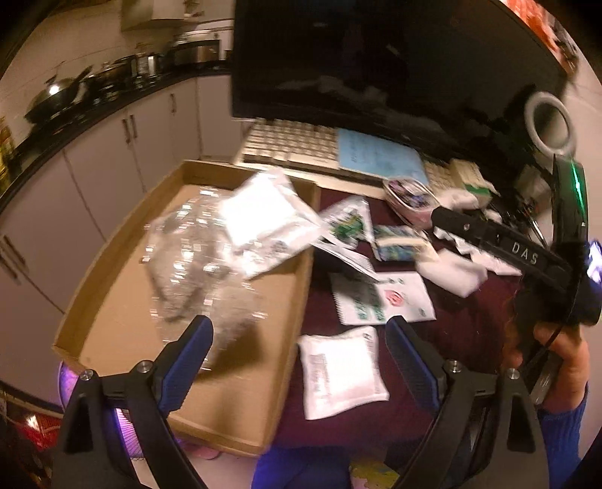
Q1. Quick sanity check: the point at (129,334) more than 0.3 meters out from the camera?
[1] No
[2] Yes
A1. 1

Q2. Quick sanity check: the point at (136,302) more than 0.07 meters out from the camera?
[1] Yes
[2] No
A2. 1

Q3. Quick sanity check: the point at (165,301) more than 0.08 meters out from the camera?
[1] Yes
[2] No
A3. 1

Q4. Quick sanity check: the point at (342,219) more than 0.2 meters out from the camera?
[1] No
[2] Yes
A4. 2

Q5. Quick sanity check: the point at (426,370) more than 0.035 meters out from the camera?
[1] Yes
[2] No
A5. 1

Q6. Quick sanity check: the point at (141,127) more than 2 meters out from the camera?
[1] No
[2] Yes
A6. 1

